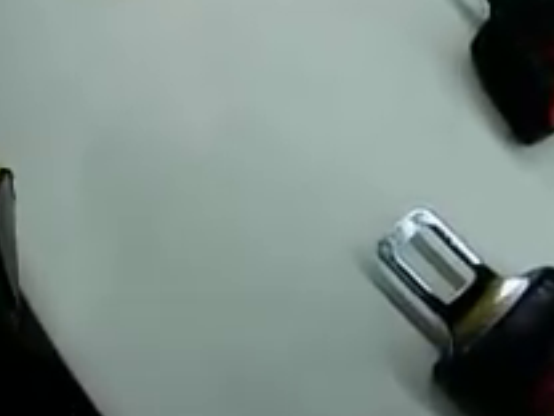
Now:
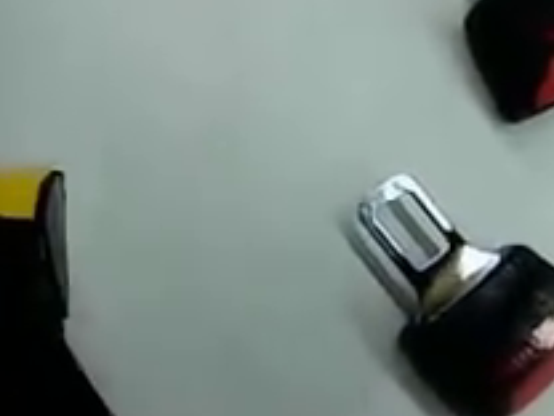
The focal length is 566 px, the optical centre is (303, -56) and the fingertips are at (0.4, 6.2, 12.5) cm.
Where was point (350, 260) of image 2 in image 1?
[374, 297]
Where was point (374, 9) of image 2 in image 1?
[375, 44]
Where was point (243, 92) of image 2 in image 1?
[250, 136]
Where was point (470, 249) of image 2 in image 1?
[498, 279]
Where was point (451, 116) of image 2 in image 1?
[463, 142]
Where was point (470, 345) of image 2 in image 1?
[507, 371]
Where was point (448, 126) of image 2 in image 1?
[461, 153]
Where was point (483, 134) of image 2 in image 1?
[498, 159]
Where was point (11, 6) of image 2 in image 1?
[10, 69]
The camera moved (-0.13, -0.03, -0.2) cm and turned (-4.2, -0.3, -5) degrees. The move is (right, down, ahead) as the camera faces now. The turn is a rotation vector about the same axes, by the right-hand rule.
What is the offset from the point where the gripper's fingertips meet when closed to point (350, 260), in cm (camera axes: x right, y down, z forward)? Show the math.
Same point in image 1: (374, 297)
Lens distortion: too large to triangulate
Depth ≈ 15.9 cm
Right of the camera ≈ 1.5 cm
Down from the camera ≈ 10.0 cm
Offset = (right, down, depth) − fingertips = (1.5, 10.0, 15.9) − (0.4, 6.2, 12.5) = (1.1, 3.8, 3.4) cm
Would closing now pinch that exact spot? no
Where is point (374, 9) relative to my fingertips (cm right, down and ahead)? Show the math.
Same point in image 1: (375, 44)
Lens distortion: small
With the camera's turn undone = (375, 44) rotated by (4.2, 0.3, 5) degrees = (370, 8)
Disparity in x = 370 − 374 = -4 px, too small to triangulate
Depth ≈ 21.4 cm
Right of the camera = (x − centre x) × depth / focal length = (374 − 303) × 21.4 / 566 = 2.7 cm
Down from the camera = (y − centre y) × depth / focal length = (9 − (-56)) × 21.4 / 566 = 2.5 cm
Offset = (right, down, depth) − fingertips = (2.7, 2.5, 21.4) − (0.4, 6.2, 12.5) = (2.3, -3.7, 8.9) cm
Would closing now pinch that exact spot? no
